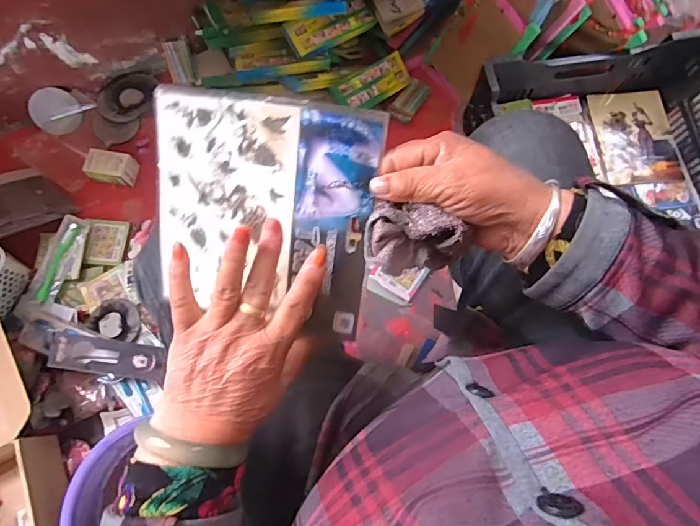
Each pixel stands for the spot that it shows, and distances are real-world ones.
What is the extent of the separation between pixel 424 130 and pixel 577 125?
0.968 feet

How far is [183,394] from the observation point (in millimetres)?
303

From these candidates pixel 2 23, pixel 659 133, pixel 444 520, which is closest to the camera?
pixel 444 520

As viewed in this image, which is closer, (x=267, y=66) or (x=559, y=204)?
(x=559, y=204)

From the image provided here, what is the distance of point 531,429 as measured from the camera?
0.23 meters

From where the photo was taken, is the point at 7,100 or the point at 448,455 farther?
the point at 7,100

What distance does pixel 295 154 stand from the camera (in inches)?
12.21

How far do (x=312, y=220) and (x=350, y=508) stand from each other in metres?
0.18

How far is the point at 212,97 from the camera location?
317 millimetres

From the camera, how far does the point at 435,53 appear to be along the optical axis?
0.97 meters

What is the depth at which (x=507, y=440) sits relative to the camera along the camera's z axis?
0.23m

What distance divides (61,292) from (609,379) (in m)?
0.91

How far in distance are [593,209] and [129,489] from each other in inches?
13.28

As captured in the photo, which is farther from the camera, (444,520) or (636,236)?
(636,236)

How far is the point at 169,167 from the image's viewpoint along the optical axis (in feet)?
1.13

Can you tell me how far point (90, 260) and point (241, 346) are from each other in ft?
2.39

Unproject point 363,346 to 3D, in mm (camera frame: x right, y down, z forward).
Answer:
(25, 152, 827)

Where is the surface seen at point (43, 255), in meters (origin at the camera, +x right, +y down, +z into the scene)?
(-0.591, -0.014, 0.877)

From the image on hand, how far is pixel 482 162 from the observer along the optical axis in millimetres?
296

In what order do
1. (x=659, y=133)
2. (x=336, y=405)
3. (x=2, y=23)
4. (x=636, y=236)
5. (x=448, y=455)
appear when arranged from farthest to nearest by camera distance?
(x=659, y=133) > (x=2, y=23) > (x=336, y=405) > (x=636, y=236) > (x=448, y=455)

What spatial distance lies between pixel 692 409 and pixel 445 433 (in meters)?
0.12

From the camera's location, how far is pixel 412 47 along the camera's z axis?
1.04 metres

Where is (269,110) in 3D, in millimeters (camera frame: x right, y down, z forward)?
(-54, -103, 306)
